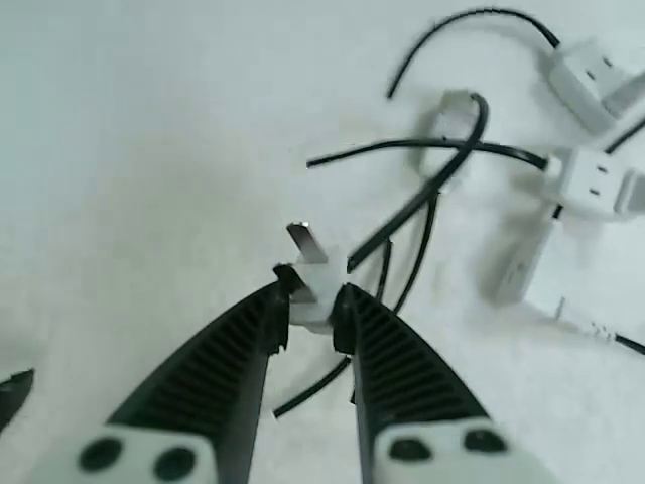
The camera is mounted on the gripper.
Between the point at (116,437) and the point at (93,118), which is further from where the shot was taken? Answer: the point at (93,118)
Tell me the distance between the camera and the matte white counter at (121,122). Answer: approx. 12.6 inches
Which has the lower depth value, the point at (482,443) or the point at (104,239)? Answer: the point at (482,443)
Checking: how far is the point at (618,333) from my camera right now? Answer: approx. 9.9 inches
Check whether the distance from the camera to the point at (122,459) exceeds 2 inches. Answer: yes
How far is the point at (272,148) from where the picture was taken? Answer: approx. 11.8 inches
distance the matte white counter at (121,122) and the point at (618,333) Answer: approx. 13.3 inches
